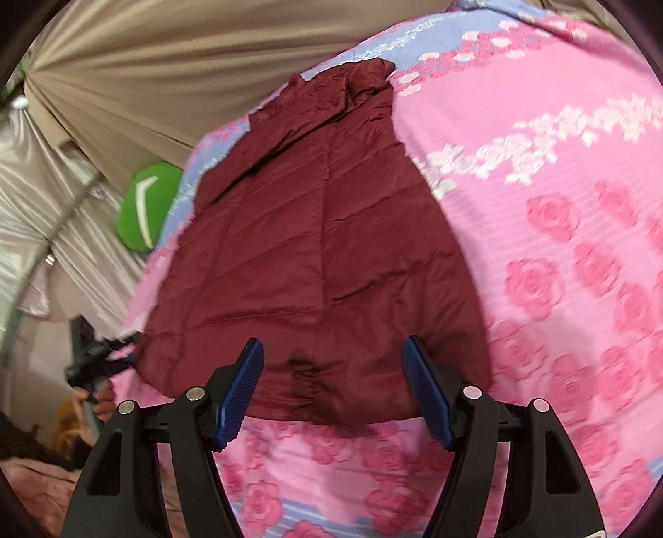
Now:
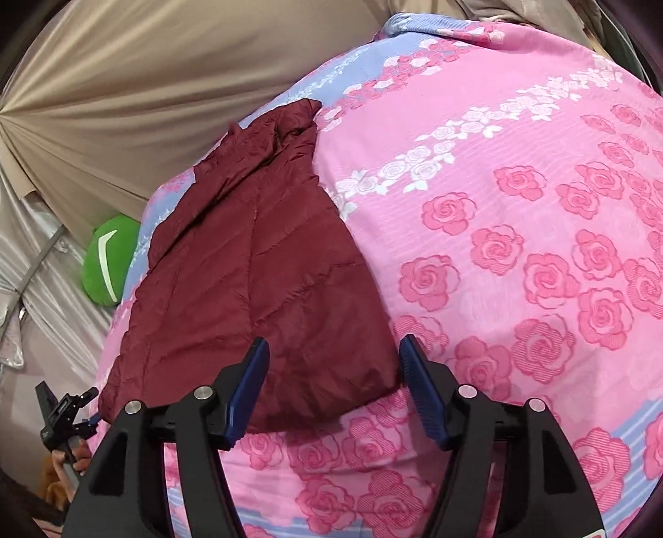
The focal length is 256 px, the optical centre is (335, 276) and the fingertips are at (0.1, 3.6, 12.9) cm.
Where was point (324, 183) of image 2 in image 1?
[411, 153]
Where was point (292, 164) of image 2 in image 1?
[373, 125]
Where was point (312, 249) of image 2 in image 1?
[406, 227]
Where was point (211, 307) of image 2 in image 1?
[272, 272]
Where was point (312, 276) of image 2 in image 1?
[407, 259]
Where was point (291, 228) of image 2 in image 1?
[376, 197]
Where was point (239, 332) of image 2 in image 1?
[309, 307]
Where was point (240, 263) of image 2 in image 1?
[309, 227]
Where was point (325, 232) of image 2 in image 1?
[423, 211]
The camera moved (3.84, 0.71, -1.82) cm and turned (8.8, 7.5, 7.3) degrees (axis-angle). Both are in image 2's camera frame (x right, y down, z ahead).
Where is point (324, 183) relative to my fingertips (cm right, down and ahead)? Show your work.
Same point in image 1: (411, 153)
Lens distortion: too large to triangulate
Estimated depth ≈ 24.7 cm
Right of the camera ≈ -1.0 cm
Down from the camera ≈ -9.4 cm
From the fingertips = (right, down, depth) − fingertips = (-1.0, -9.4, 24.7) − (0.1, 3.6, 12.9) = (-1.1, -13.0, 11.8) cm
Would the fingertips close on that exact spot? no
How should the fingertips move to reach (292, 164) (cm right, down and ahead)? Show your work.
Same point in image 1: (373, 125)
Lens distortion: too large to triangulate
Estimated depth ≈ 28.1 cm
Right of the camera ≈ -5.1 cm
Down from the camera ≈ -13.3 cm
From the fingertips = (right, down, depth) − fingertips = (-5.1, -13.3, 28.1) − (0.1, 3.6, 12.9) = (-5.2, -16.9, 15.2) cm
Would the fingertips close on that exact spot? no
